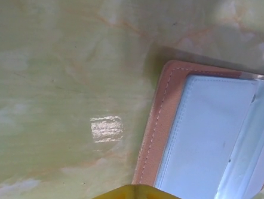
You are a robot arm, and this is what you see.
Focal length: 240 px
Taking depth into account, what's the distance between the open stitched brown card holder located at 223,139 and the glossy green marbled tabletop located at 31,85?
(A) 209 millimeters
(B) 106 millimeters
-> (B)
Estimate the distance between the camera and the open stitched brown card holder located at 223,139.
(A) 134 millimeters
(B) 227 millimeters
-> (A)
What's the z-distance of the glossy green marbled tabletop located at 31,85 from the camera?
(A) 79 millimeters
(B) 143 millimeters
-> (A)
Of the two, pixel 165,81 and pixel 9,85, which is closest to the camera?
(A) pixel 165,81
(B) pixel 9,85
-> (B)
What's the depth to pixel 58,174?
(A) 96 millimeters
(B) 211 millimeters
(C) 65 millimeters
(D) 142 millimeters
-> (A)
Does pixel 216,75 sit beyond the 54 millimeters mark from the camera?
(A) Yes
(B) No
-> (A)
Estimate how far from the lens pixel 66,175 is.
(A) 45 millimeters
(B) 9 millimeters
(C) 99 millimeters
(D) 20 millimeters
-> (C)
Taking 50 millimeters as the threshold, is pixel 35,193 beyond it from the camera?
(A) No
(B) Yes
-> (B)
